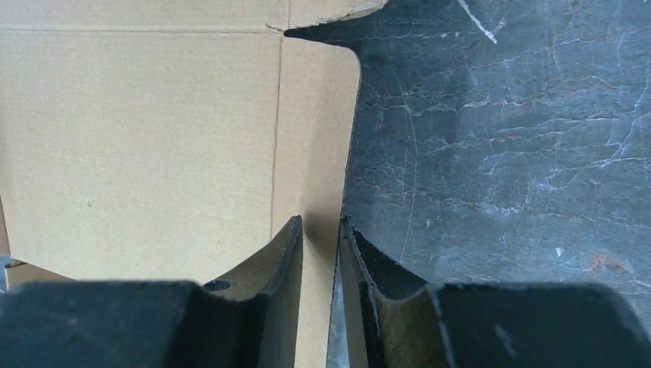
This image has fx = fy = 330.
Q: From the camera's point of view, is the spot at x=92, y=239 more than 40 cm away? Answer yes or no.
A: No
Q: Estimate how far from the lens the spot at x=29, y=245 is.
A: 26.3 cm
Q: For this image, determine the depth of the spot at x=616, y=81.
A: 16.4 cm
